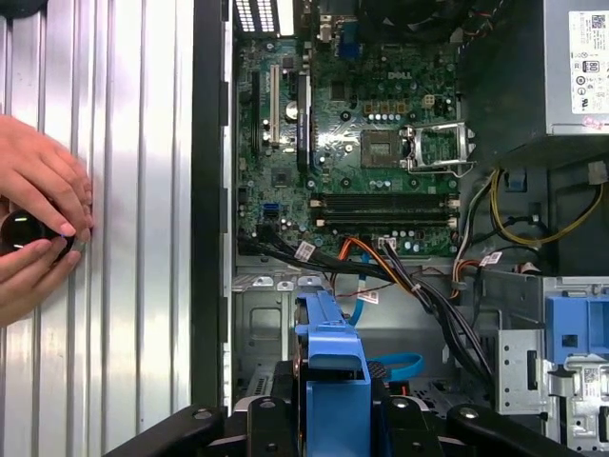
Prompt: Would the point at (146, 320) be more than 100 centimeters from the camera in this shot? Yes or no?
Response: No.

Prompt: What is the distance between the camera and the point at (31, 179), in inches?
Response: 15.0

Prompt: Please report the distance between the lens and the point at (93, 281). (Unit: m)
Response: 0.436

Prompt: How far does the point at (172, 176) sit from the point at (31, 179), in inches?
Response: 5.5

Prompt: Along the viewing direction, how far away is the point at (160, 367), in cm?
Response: 43.2

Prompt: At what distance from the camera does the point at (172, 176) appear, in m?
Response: 0.440

